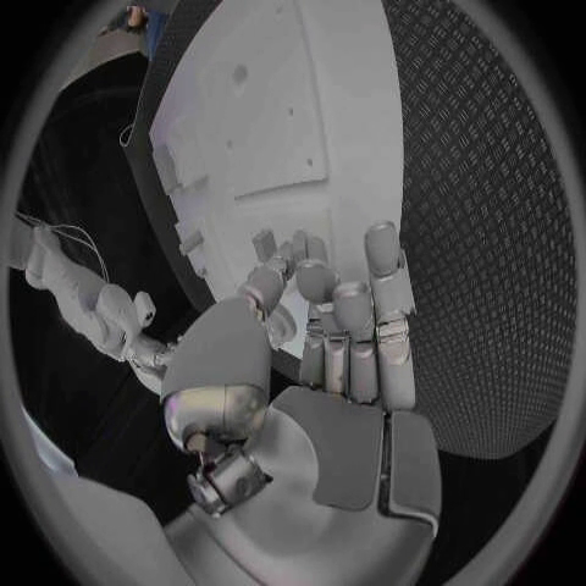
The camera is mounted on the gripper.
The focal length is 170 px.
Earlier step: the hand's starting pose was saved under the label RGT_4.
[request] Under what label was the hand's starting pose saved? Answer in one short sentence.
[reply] The starting pose was saved under the label RGT_4.
[request] Which is closer: the spot at pixel [244, 260], the spot at pixel [418, 281]? Return JSON.
[reply] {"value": "spot at pixel [418, 281]"}
[request] Roughly how far is the board at [282, 110] from the spot at pixel [423, 264] in the actual scene in cm? Return JSON.
[reply] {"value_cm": 13.6}
[request] The board at [282, 110] is it farther from camera than the spot at pixel [195, 283]? Return JSON.
[reply] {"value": false}
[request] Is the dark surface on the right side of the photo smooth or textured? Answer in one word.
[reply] Textured
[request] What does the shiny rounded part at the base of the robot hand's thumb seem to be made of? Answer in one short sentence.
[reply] It seems to be made of metal.
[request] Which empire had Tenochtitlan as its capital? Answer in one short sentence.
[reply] Tenochtitlan was the capital of the Aztec Empire.
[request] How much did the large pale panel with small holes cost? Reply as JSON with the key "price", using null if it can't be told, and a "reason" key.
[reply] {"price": null, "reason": "The photo does not show what the panel cost."}
[request] Verify: the spot at pixel [203, 261] has smaller depth from the camera than the spot at pixel [230, 193]. Return JSON.
[reply] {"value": false}
